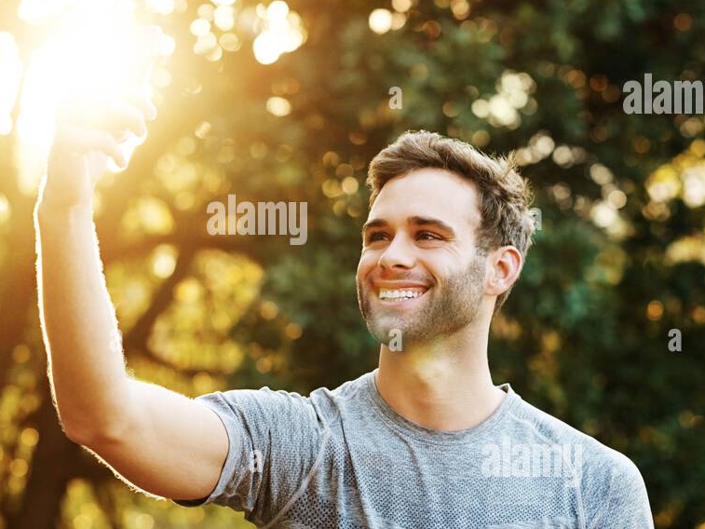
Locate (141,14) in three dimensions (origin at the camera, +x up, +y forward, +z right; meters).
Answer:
(1.75, 9.16, -1.48)

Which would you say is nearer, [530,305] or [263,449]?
[263,449]

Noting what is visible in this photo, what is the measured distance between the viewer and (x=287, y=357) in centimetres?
891

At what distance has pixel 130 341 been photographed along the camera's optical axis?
39.6 ft

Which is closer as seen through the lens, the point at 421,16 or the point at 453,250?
the point at 453,250

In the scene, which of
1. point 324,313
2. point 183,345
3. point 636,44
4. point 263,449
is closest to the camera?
point 263,449

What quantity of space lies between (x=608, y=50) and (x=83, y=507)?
7896 mm

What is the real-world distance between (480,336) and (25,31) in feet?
24.7

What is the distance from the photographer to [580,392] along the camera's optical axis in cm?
960

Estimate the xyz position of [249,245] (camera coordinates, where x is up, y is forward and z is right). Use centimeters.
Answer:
(15, 1018, -80)

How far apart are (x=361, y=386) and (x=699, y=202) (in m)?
8.79

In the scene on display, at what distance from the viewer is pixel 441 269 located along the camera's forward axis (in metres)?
3.08

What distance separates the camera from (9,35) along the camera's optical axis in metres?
10.2

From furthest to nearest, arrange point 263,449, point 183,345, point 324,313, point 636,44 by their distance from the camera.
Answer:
point 183,345 → point 636,44 → point 324,313 → point 263,449

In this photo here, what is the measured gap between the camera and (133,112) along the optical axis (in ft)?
7.68

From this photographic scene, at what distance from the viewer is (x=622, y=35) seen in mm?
10204

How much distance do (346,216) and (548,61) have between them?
1951mm

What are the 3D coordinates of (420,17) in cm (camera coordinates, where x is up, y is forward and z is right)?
(184, 987, 50)

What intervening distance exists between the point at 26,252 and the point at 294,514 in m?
8.52

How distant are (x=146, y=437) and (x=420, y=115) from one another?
20.7ft

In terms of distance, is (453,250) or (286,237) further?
(286,237)

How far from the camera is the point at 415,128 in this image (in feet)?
29.3

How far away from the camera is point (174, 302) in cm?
1223
